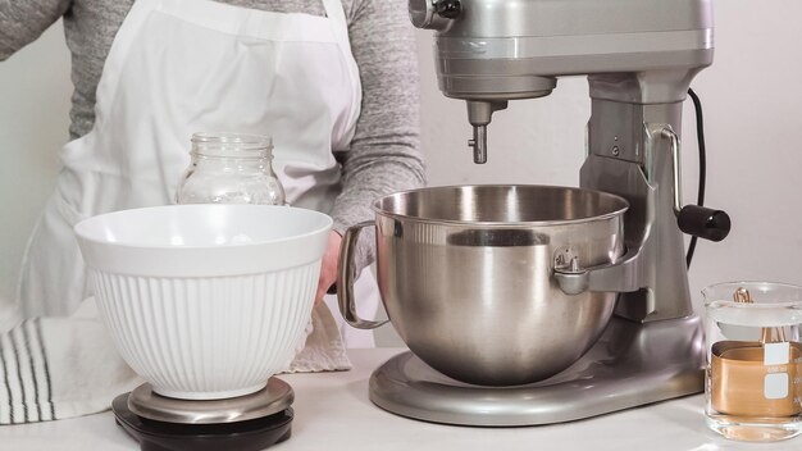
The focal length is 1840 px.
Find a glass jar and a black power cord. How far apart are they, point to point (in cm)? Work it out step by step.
Glass jar: at (231, 171), depth: about 182.8 cm
Black power cord: at (701, 164), depth: about 201.3 cm
Gap across the image: about 49.7 cm
Depth gap = 201.3 - 182.8 = 18.5 cm
Distance = sqrt(gap across the image^2 + depth gap^2) = sqrt(49.7^2 + 18.5^2) = 53.0 cm
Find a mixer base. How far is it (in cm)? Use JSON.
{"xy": [564, 393], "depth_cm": 171.0}
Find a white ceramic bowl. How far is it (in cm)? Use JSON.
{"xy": [206, 290], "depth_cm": 155.4}
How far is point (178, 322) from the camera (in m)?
1.57
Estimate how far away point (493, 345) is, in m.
1.68
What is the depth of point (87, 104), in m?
2.35
